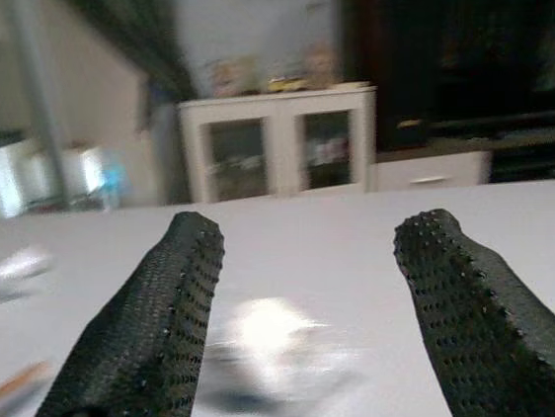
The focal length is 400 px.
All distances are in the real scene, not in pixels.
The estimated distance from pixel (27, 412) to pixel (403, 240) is 30.7 centimeters.
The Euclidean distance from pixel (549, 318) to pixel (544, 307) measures 0.3 centimeters.
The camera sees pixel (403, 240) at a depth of 10.3 centimeters.
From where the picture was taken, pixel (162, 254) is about 7.5 centimeters away.
